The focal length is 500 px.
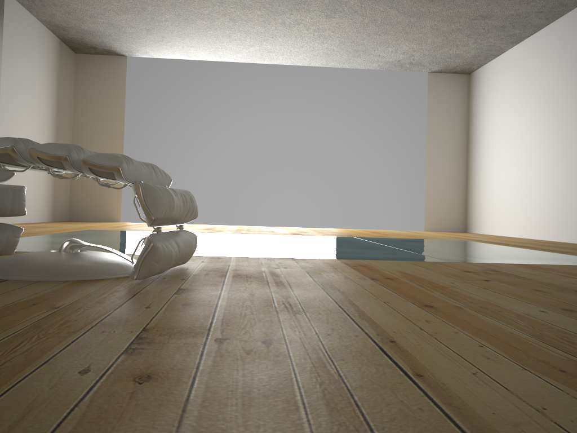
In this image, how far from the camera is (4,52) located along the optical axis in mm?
5260

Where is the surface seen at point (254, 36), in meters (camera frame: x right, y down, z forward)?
(-0.43, -2.10, 6.38)

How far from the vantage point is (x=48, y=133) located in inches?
253

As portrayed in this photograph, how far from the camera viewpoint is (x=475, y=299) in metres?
1.39

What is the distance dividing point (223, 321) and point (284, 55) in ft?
21.4

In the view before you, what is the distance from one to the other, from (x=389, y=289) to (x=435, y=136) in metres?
6.60

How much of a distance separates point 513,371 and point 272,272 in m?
1.20

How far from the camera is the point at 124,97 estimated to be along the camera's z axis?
736cm

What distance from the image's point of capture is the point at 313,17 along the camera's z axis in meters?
5.68

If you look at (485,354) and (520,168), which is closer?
(485,354)

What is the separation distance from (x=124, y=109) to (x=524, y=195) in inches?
220

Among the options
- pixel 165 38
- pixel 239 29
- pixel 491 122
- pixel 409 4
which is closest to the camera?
pixel 409 4

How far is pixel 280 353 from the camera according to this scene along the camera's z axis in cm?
80

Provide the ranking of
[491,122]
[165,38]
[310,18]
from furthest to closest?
[491,122], [165,38], [310,18]

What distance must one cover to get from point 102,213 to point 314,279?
6.28 metres

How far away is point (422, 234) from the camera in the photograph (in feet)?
20.1

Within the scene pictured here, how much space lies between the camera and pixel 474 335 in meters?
0.97

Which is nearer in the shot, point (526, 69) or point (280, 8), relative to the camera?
point (280, 8)

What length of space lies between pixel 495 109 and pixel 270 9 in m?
3.46

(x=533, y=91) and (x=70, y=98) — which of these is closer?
(x=533, y=91)

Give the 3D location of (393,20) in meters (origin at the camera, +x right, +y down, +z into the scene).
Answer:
(1.19, -2.07, 5.71)

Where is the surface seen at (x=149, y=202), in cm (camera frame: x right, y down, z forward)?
(-41, 0, 147)

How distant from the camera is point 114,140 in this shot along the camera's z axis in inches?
289
